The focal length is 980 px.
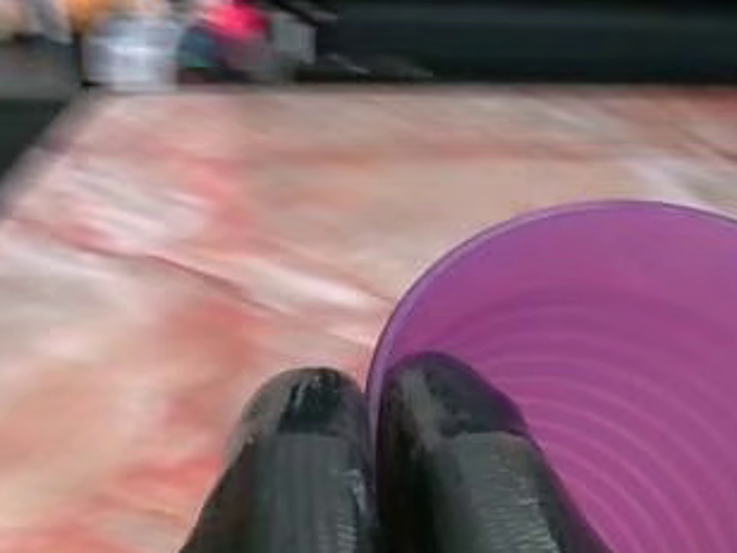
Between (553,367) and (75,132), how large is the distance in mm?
697

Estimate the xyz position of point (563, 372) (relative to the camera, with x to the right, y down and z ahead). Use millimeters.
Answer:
(26, 13, 134)

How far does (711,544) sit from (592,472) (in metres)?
0.018

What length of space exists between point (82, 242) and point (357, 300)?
0.171 metres

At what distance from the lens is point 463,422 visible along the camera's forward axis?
7.9 centimetres

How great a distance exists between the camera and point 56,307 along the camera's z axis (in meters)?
0.487

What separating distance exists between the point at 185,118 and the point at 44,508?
1.698ft

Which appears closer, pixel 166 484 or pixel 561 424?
pixel 561 424

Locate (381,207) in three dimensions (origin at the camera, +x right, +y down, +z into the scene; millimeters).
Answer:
(8, -43, 621)

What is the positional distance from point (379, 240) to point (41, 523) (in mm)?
282

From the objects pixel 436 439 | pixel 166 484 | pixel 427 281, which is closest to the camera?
pixel 436 439

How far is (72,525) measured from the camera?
34.2 centimetres

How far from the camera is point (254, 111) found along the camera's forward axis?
2.773 ft

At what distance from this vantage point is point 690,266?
0.423ft

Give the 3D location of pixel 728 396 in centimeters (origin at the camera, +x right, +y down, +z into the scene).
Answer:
(4.7, 1.6, 13.1)

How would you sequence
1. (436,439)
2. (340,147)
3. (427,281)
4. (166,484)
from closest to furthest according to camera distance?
(436,439), (427,281), (166,484), (340,147)

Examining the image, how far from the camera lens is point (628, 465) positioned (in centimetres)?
13.6

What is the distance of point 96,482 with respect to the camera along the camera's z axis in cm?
36.5

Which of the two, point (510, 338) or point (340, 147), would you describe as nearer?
point (510, 338)

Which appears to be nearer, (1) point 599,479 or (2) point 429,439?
(2) point 429,439

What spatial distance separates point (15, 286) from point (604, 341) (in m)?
0.434

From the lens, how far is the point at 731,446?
0.132 metres

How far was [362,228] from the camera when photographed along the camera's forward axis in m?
0.584
